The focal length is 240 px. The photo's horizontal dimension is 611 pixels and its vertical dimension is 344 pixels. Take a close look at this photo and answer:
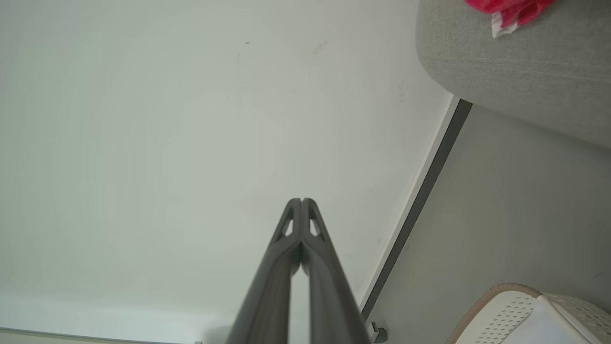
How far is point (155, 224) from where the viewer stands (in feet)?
2.416

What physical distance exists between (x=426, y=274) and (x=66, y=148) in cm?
108.8

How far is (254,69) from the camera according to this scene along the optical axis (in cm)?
53.9

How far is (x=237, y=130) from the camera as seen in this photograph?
607 mm

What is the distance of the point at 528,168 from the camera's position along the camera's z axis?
17.85 inches

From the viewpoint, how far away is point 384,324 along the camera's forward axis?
36.21 inches

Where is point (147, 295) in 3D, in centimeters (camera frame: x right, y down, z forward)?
(-60.1, 40.9, 90.0)

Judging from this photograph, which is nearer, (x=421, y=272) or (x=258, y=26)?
(x=258, y=26)

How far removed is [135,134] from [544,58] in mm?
747

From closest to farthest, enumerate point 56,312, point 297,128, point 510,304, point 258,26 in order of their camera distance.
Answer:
point 510,304 → point 258,26 → point 297,128 → point 56,312

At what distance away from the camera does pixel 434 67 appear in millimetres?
303

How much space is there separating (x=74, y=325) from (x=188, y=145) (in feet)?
3.288

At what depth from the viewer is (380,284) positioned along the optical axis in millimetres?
945

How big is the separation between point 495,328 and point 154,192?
867 millimetres

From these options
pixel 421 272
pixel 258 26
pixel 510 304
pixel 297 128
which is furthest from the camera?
pixel 421 272

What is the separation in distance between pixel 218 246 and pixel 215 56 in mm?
581

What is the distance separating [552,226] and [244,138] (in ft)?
2.251

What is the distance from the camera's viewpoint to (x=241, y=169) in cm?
66.4

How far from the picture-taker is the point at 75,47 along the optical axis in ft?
1.591

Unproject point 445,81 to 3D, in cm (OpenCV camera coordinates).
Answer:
(19.6, -14.7, 30.6)

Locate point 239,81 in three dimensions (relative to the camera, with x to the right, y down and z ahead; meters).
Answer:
(-0.145, -0.259, 0.550)

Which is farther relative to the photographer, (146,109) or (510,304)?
(146,109)

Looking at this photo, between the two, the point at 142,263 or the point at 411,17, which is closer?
the point at 411,17
